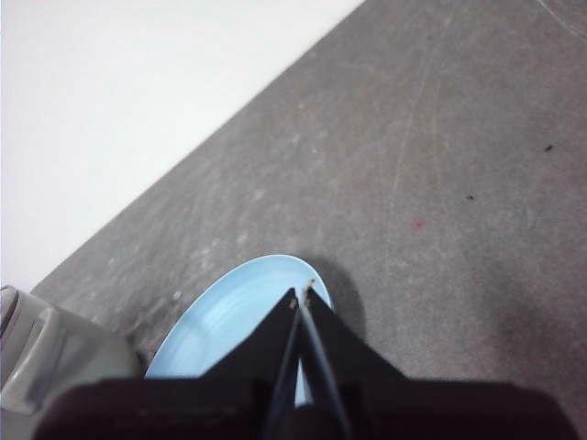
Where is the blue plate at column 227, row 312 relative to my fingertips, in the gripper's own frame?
left 6.4 cm; down 13.5 cm; forward 19.3 cm
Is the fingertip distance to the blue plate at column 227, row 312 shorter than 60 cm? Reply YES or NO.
YES
